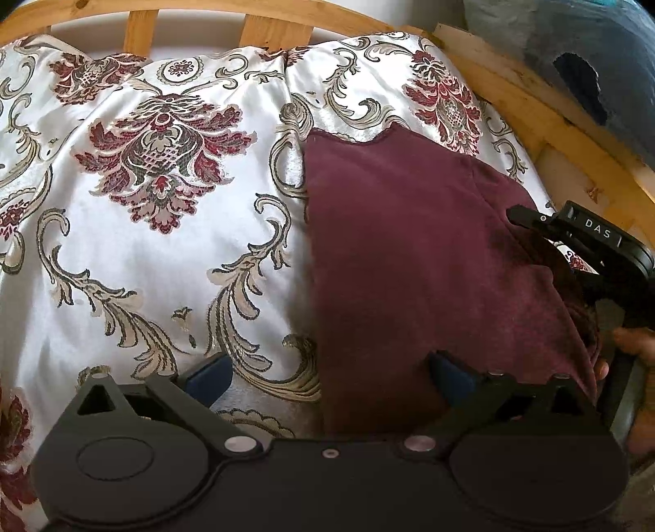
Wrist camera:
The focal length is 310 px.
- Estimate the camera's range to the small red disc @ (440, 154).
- The camera can't see the small red disc from here.
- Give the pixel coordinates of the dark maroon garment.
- (409, 254)
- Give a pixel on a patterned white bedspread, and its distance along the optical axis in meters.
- (143, 245), 0.185 m
